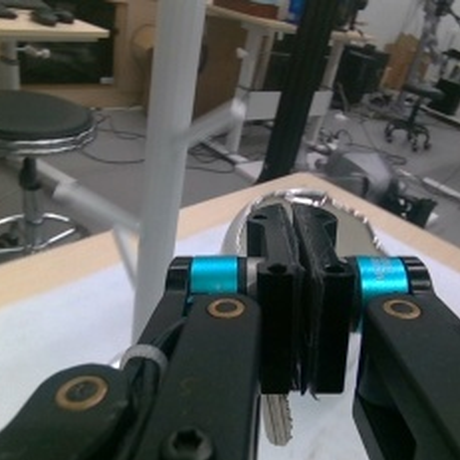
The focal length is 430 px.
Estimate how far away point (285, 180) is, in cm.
73.8
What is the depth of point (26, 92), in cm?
111.8
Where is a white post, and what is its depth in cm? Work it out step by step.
Location: (162, 194)
Opposite edges: (146, 168), (184, 171)
Size in the image = √((184 − 146)² + (171 − 168)²) = 38 px
Real size ≈ 1.9 cm
Depth = focal length × real size / size in the image = 430 × 1.9 / 38 = 21.5 cm
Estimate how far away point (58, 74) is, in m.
2.456
